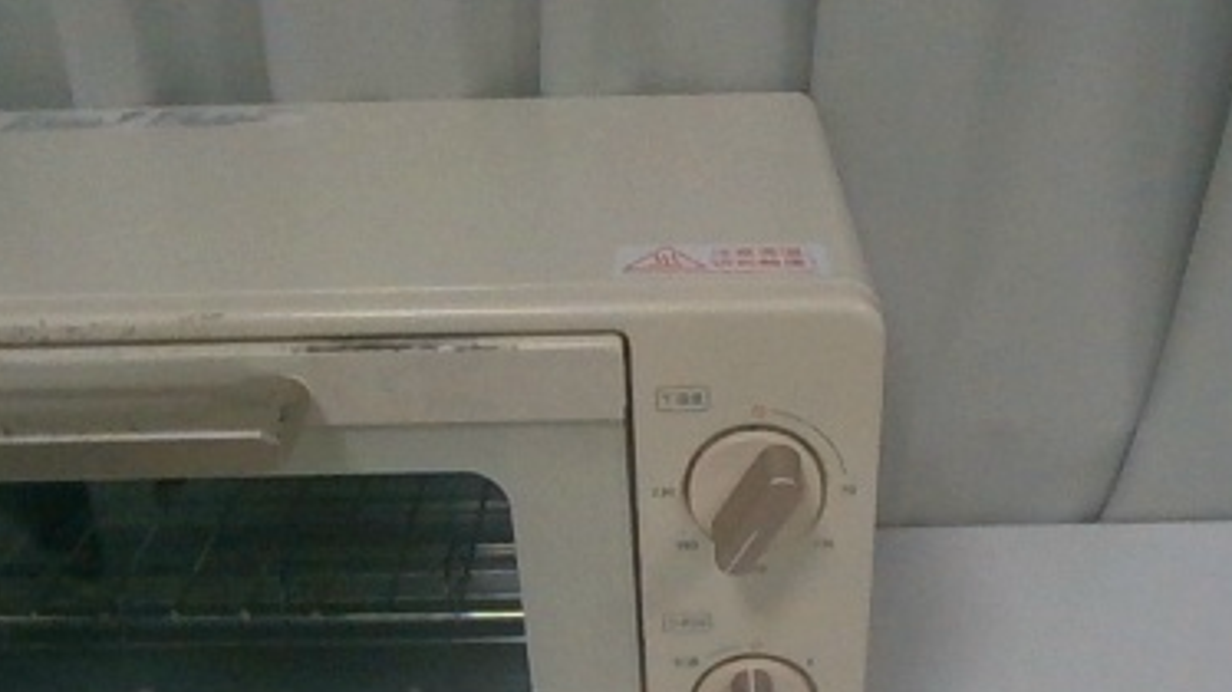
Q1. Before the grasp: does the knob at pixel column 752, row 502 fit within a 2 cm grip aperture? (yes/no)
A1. no

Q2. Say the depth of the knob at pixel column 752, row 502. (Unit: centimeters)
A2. 33.6

